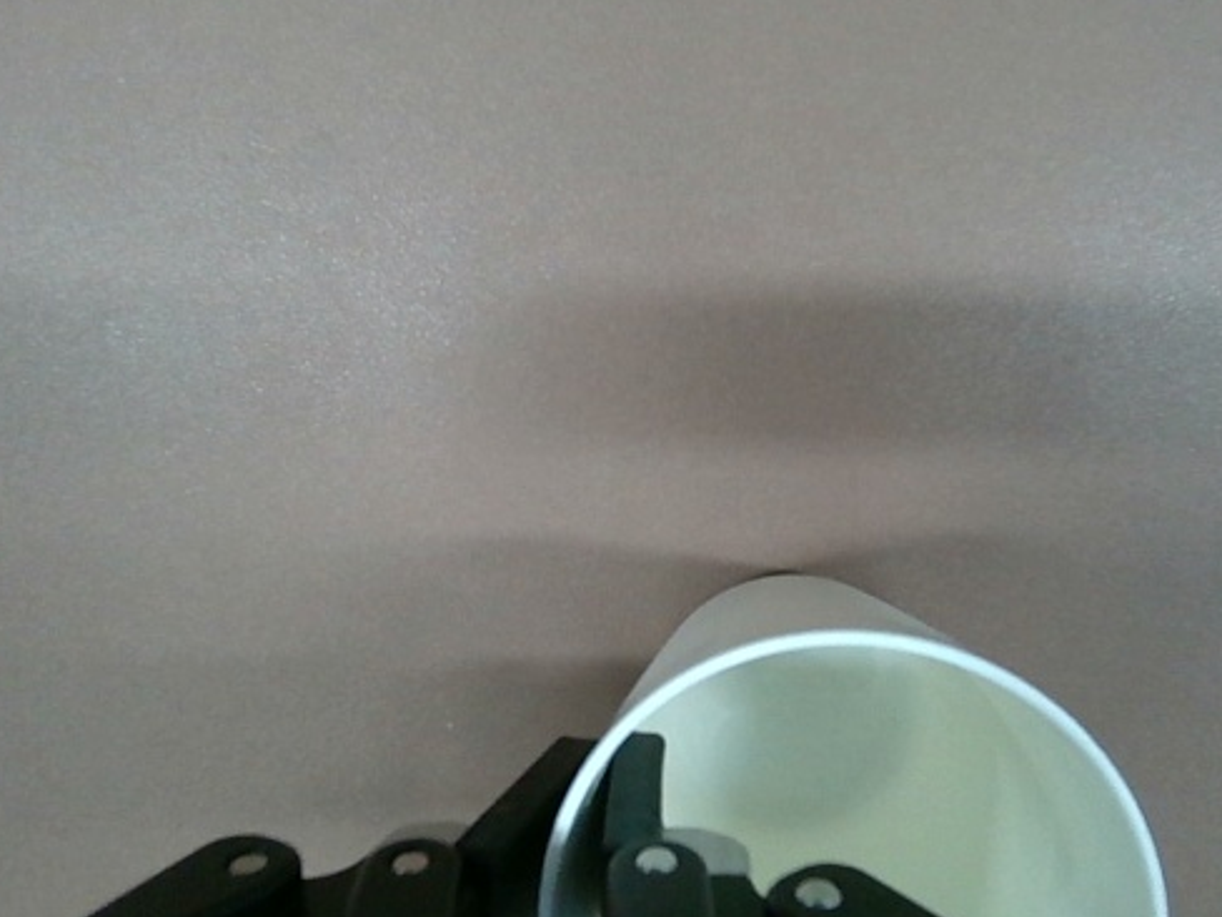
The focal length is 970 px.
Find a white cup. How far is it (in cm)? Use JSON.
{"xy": [837, 735], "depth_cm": 20.3}
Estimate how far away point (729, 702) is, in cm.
20.2
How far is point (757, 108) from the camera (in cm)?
18.5
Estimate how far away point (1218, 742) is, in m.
0.204
